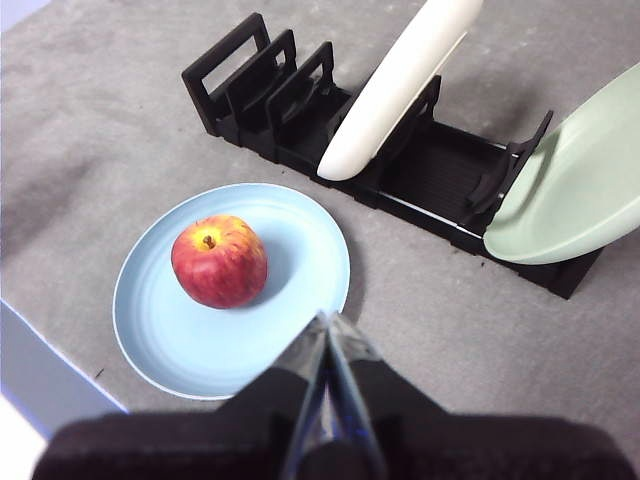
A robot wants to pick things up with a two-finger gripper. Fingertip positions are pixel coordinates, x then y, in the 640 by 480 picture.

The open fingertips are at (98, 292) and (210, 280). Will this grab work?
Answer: No

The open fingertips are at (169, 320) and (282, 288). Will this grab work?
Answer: No

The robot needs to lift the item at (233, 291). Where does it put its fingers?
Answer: [[170, 294], [273, 236]]

